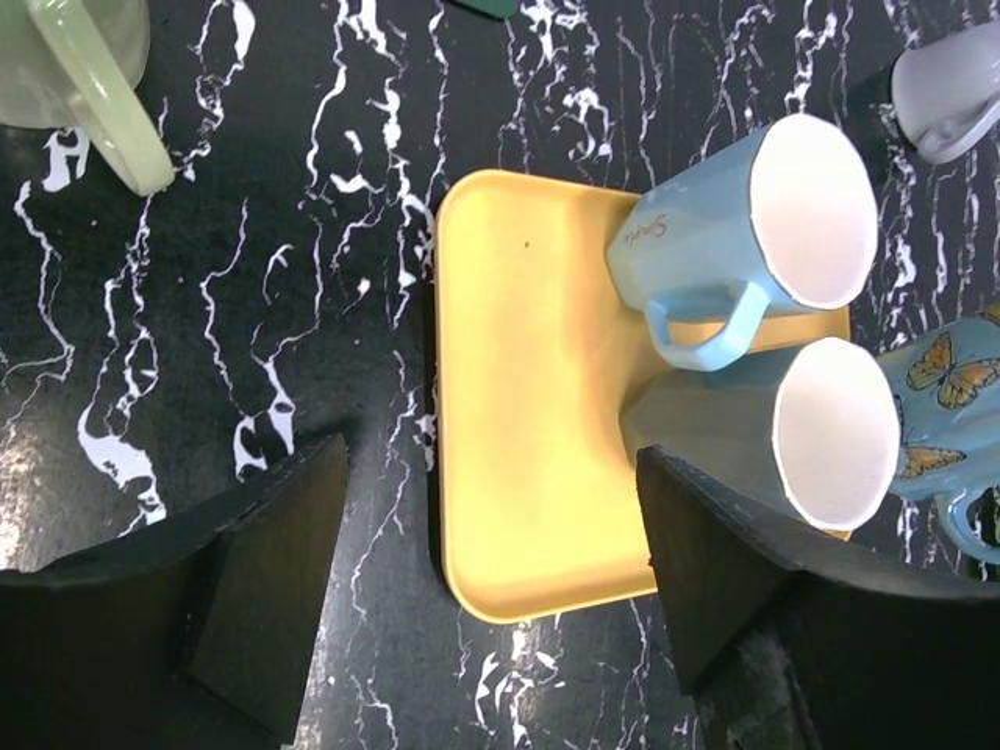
Input: Does a rightward nudge carry the pale green mug toward the centre or away from the centre of the image?
Output: Toward the centre.
Input: Which way should the camera pan to push the handle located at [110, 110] out of the frame as quickly as possible: right or left?
Output: Right.
Input: To blur out the pale green mug for privacy, which half of the image should I blur, right or left?
Output: Left.
